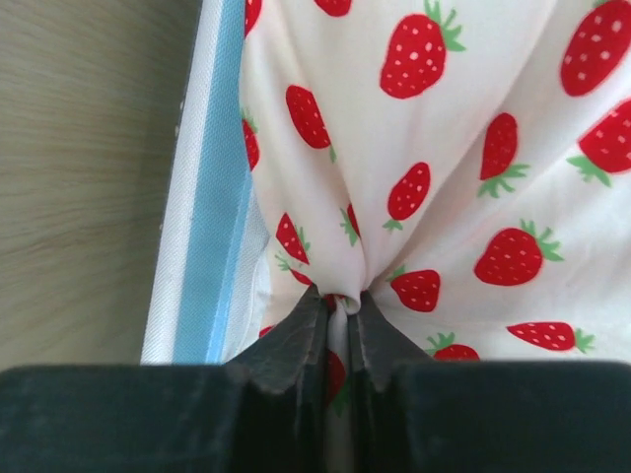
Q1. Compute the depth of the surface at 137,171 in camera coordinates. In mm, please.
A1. Roughly 159 mm.

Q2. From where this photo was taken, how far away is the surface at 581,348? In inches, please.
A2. Roughly 4.8 in.

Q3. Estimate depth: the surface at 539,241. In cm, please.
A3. Roughly 11.5 cm.

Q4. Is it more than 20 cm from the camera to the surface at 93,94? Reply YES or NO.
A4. NO.

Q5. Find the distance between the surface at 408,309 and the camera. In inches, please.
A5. Roughly 5.3 in.

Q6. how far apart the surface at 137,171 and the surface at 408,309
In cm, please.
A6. Roughly 10.8 cm.

